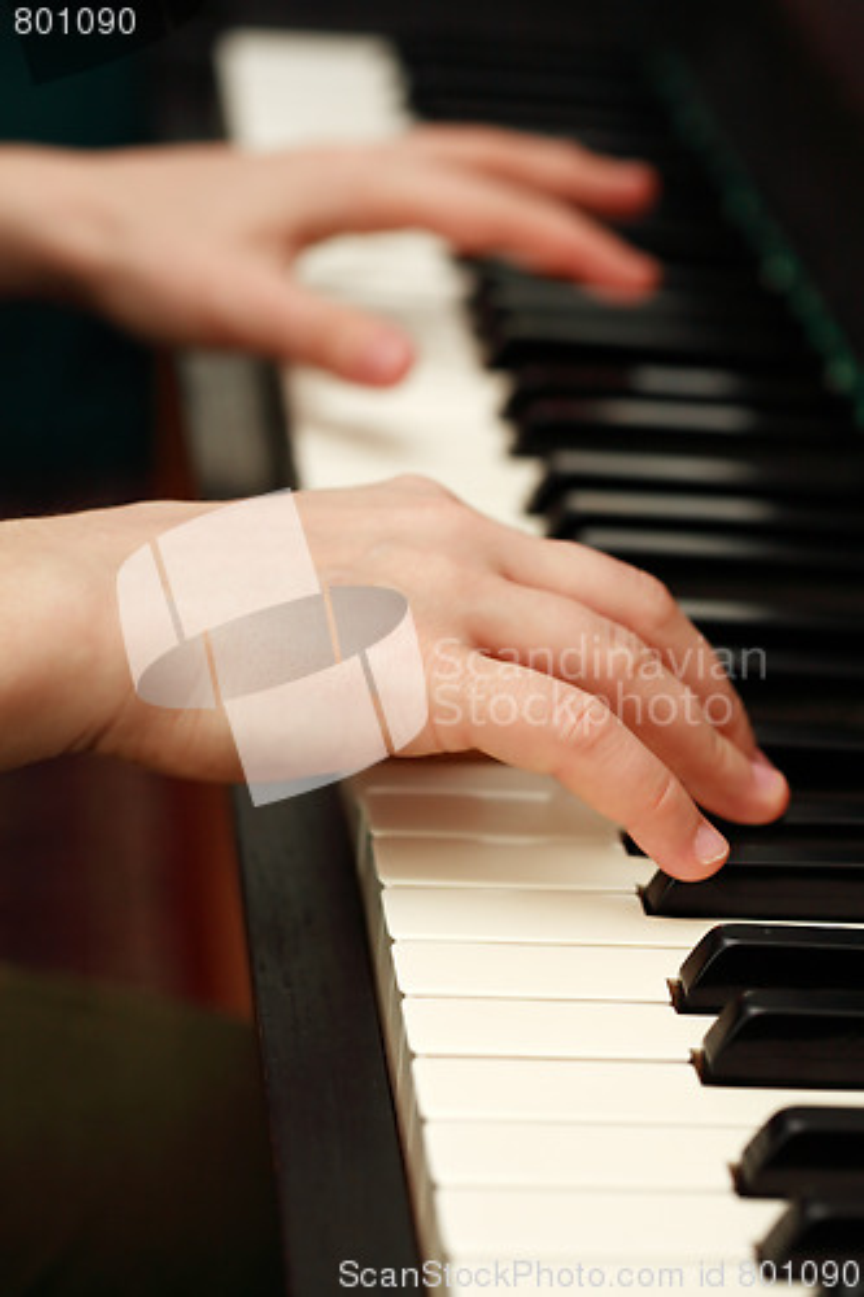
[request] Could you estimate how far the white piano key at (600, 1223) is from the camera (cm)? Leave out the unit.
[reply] 34.4
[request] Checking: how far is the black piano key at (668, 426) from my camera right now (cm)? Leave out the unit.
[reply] 51.3
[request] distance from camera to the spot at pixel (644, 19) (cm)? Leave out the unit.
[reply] 66.0
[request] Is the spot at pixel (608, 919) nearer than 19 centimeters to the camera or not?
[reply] No
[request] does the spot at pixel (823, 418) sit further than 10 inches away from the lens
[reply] Yes
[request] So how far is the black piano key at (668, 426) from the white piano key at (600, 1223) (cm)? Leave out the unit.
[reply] 22.1
